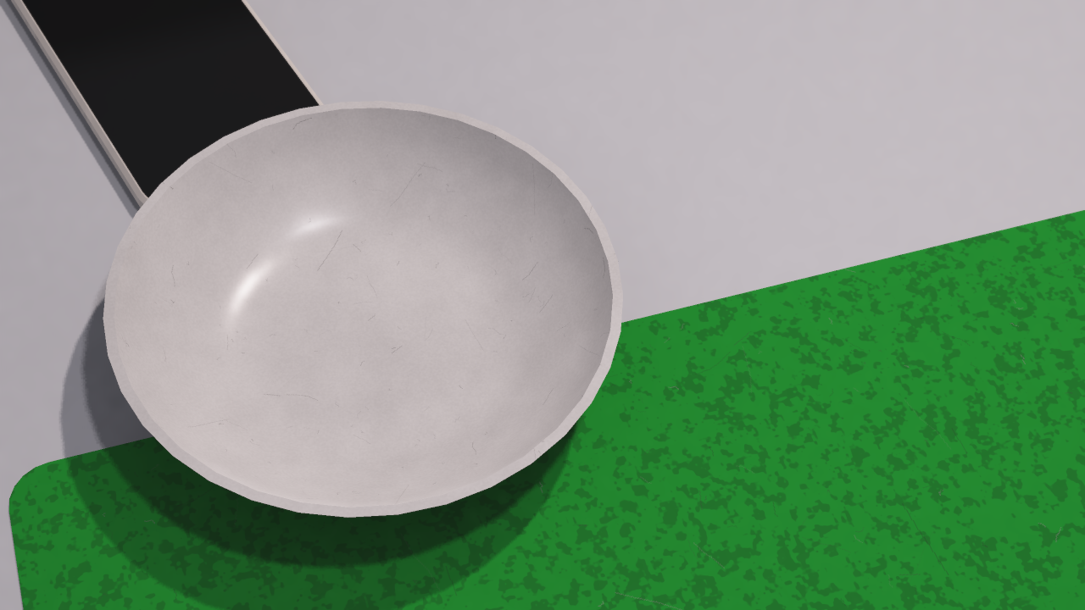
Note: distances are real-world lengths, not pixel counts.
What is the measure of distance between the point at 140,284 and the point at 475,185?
0.108 meters

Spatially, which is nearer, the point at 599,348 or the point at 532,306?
the point at 599,348

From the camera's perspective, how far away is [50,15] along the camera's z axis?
0.539 meters

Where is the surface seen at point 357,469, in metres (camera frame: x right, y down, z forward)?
(-0.053, 0.047, 0.440)

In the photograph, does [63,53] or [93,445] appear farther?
[63,53]

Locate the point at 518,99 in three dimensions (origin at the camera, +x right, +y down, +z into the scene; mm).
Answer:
(-8, -71, 537)

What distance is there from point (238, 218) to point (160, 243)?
0.028 m

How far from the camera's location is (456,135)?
0.489 metres

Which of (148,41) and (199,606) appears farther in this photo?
(148,41)

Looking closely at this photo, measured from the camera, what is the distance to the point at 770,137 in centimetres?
53.3

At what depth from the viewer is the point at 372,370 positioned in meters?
0.463

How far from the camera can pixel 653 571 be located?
0.433m

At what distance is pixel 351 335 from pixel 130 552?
0.301 feet

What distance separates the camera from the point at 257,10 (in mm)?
557

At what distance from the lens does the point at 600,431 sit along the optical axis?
0.459 meters

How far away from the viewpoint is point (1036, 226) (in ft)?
1.687

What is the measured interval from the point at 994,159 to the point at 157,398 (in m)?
0.291

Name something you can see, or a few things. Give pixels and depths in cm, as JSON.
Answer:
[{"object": "bowl", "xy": [363, 308], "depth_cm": 47.6}]
